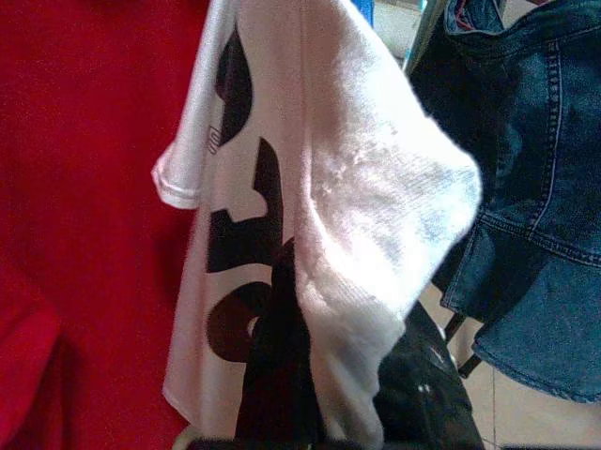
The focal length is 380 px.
Is the spot at pixel 515,219 nearer the camera than the white fabric seen at 357,244, or is it the reverse? white fabric seen at 357,244
When you look at this picture and think about how far things are from the camera, which would you say is nearer, the spot at pixel 333,214 or the spot at pixel 583,82? spot at pixel 333,214
how far away is the spot at pixel 428,166 from the camera in this shot
(in cm) No need to be exact. Leave out the unit. 6
the camera and the spot at pixel 557,173 less than 10cm apart? Return a boolean. false
How far away from the viewer does the spot at pixel 557,216 sit? (in cm) No need to be exact. Leave out the unit. 35
how far away is the spot at pixel 360,206 from the camera in this shot
(in cm) No need to be exact. Leave out the unit. 6
Measure the white fabric seen at 357,244 to the spot at pixel 515,219, straight line. (in cm) No need to be exact. Leave out the unit. 39
